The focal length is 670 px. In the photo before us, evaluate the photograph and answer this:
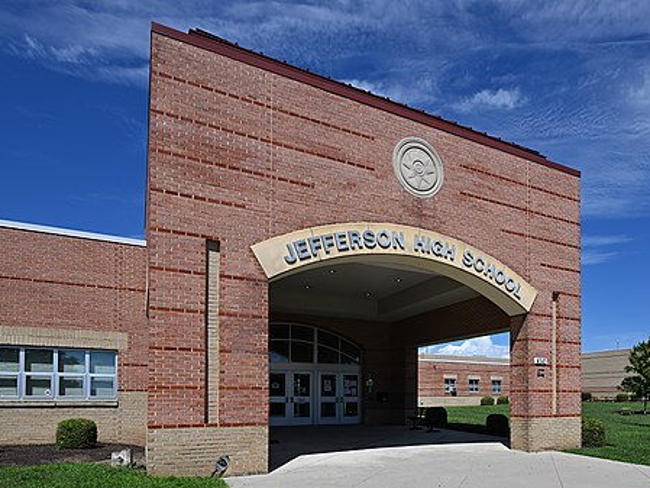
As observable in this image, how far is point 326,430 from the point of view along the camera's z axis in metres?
24.0

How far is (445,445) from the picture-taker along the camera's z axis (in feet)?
61.4

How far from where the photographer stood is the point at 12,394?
686 inches

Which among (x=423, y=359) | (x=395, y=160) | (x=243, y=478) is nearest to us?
(x=243, y=478)

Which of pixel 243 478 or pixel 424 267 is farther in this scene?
pixel 424 267

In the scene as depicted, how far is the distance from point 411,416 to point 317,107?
55.1 ft

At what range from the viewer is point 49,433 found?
17.8 m

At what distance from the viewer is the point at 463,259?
16.6 meters

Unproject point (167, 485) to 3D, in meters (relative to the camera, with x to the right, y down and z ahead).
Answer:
(-2.60, 3.99, 11.05)

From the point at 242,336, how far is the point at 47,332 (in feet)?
25.1

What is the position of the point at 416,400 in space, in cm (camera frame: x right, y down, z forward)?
(387, 665, 2882)

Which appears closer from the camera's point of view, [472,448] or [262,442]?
[262,442]

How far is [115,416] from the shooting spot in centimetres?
1886

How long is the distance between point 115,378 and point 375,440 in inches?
308

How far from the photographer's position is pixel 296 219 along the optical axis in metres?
14.2

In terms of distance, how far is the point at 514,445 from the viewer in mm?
17820

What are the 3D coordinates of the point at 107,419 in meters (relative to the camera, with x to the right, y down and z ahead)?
(-6.09, 4.91, 18.73)

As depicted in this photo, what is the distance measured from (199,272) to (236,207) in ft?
5.13

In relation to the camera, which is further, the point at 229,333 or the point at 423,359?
the point at 423,359

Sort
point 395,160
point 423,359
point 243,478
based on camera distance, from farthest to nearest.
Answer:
point 423,359 → point 395,160 → point 243,478

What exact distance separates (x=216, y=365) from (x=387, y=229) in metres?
5.06

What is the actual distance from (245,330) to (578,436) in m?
10.6

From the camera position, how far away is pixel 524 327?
18096 millimetres
